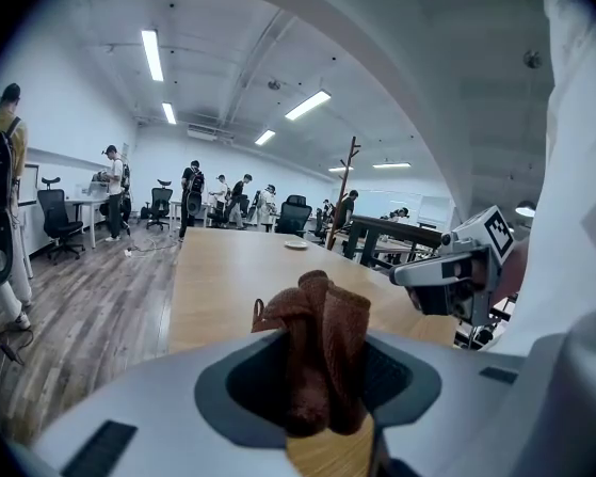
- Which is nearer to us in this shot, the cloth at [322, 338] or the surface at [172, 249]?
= cloth at [322, 338]
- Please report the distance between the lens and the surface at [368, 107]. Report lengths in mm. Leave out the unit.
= 2845
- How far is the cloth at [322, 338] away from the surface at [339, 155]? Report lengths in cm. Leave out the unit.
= 668.0
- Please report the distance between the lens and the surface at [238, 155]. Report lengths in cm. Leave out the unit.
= 505.4
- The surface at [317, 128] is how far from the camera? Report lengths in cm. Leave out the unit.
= 431.8
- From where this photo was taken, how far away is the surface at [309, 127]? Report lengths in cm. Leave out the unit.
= 435.3
